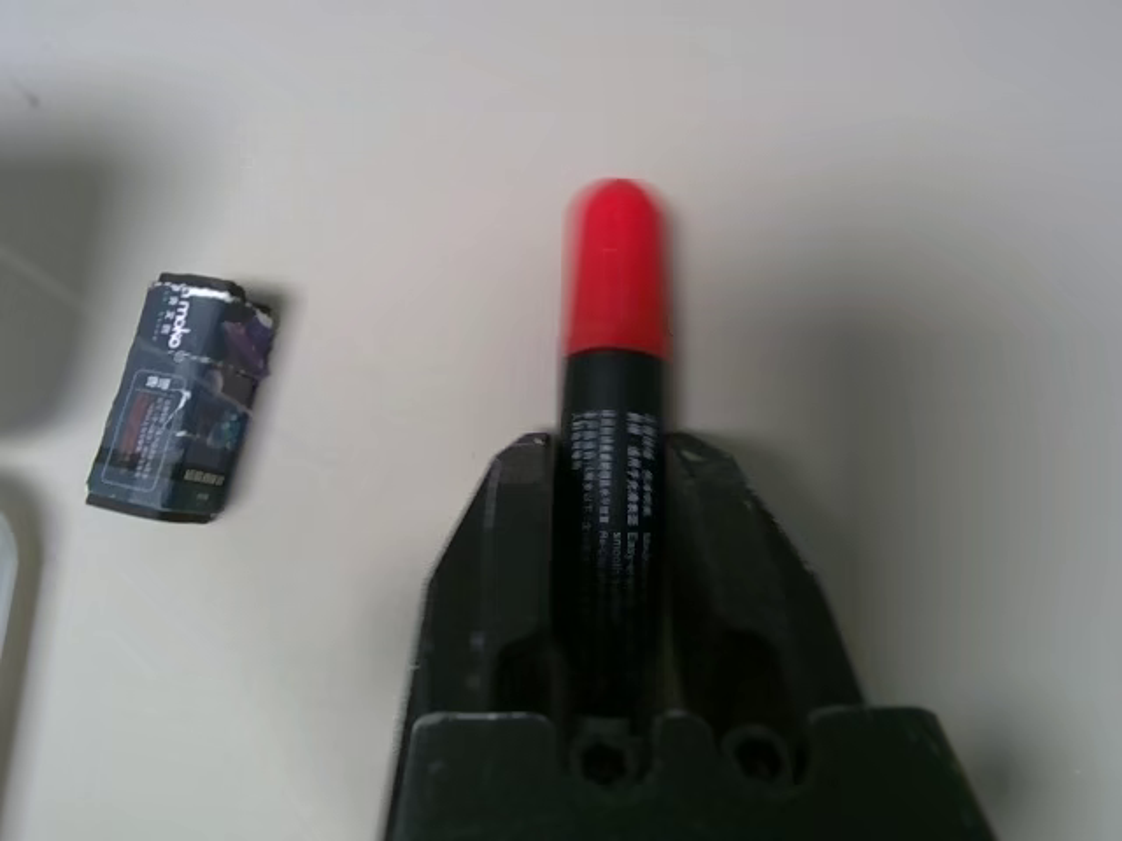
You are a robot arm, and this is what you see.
1. Before I do anything, I need to know how wide the red marker is. I need it in cm. Answer in JSON.
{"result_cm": 1.6}
2. How far into the scene is the red marker, counting from the camera? I need it in cm. Answer in JSON.
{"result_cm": 12.0}
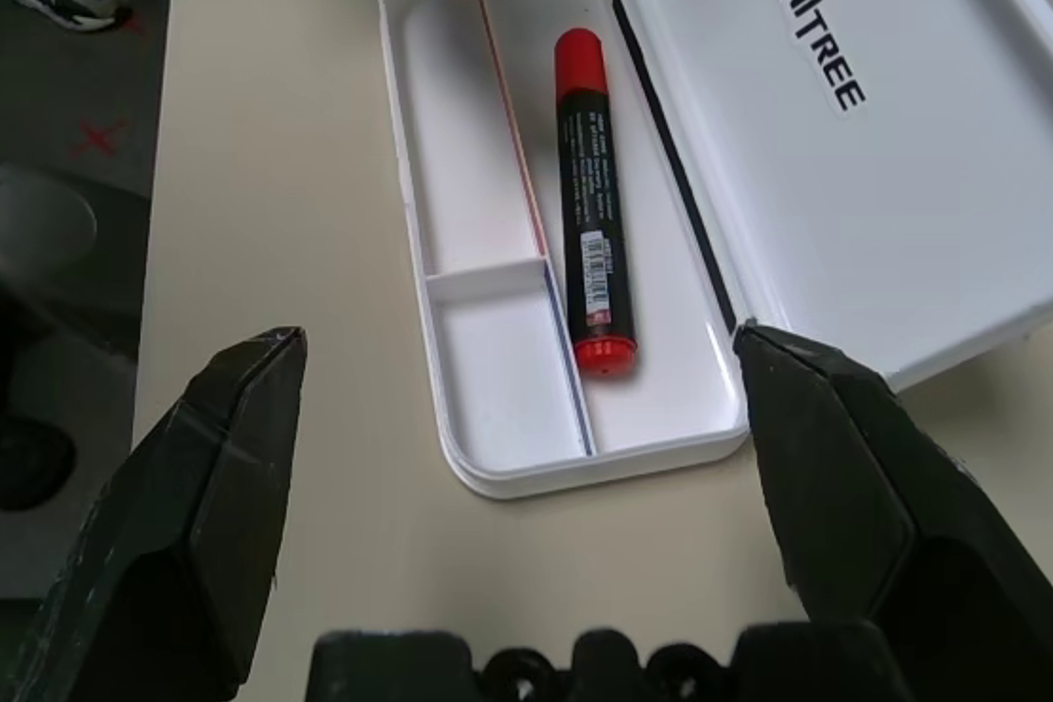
3. How far into the scene is the red marker, counting from the camera? I need it in cm. Answer in JSON.
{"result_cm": 21.9}
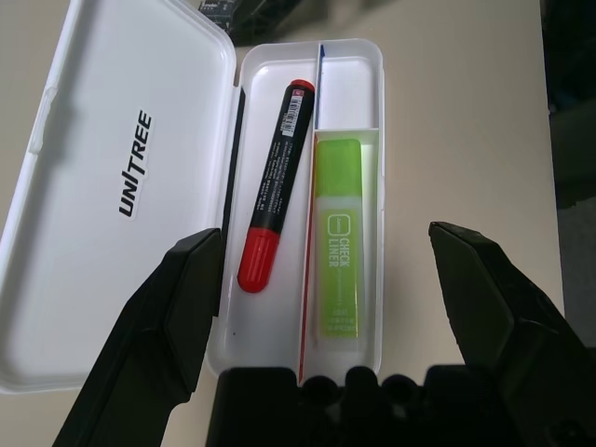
4. How far into the scene is the red marker, counting from the camera? I need it in cm. Answer in JSON.
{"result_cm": 20.0}
